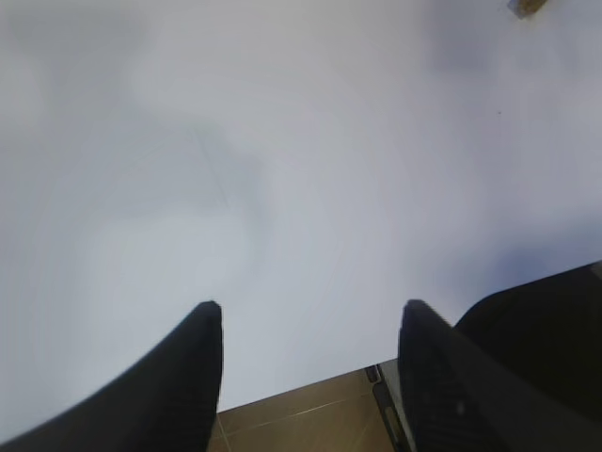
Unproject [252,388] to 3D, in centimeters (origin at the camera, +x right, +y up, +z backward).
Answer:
(-3.6, -13.2, -34.6)

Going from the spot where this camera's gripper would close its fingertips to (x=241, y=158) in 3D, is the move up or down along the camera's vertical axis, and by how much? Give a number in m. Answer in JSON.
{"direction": "up", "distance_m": 0.069}

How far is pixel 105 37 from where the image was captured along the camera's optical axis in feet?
1.07

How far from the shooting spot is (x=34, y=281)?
1.127 ft

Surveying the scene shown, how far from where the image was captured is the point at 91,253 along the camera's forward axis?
340mm

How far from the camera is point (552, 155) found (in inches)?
12.76

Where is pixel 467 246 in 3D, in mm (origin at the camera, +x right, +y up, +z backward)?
(119, -25, -331)

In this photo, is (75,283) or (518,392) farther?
(75,283)

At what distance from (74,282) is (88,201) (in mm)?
60

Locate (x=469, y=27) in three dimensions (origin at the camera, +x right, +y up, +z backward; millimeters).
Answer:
(115, 125, -318)

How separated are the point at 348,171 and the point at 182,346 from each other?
0.818ft

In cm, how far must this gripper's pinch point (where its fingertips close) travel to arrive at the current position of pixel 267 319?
22.7

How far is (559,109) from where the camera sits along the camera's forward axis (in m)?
0.32

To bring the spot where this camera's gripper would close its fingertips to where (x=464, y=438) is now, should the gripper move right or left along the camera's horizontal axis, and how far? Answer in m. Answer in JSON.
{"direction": "right", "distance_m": 0.025}

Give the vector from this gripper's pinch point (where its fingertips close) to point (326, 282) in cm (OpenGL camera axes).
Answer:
(1.7, -2.0, -21.6)

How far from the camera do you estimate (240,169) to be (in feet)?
1.09

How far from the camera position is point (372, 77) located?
323 millimetres

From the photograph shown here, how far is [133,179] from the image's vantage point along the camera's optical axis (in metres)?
0.34

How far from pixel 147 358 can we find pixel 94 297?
284 millimetres

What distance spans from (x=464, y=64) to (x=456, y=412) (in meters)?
0.29

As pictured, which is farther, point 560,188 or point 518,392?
point 560,188

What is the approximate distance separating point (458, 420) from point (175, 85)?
0.984ft

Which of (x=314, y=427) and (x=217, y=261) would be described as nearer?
(x=217, y=261)

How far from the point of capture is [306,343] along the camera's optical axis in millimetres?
341

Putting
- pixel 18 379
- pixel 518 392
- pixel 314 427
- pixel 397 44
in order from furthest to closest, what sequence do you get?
pixel 314 427, pixel 18 379, pixel 397 44, pixel 518 392

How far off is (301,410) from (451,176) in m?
0.90

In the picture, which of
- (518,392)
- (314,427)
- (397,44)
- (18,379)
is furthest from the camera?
(314,427)
